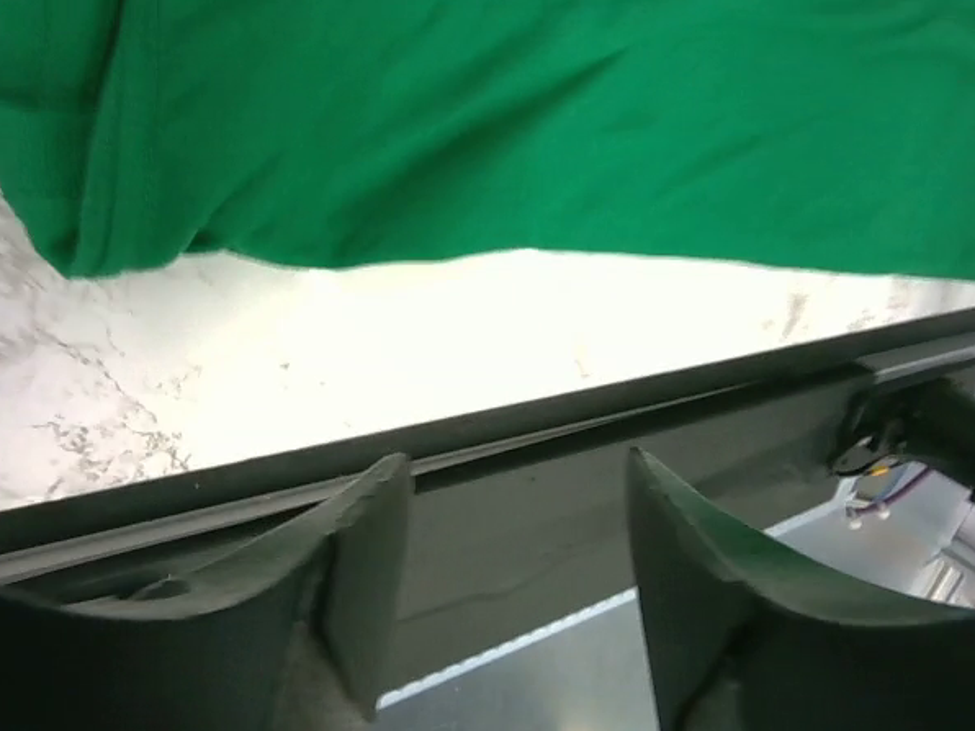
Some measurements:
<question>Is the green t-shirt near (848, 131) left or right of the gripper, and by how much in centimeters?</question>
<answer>15.1 cm right</answer>
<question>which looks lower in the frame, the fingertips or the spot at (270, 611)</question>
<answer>the spot at (270, 611)</answer>
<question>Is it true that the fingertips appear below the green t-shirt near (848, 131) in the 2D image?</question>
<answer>yes</answer>
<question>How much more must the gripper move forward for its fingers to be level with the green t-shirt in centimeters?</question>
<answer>19.4 cm</answer>
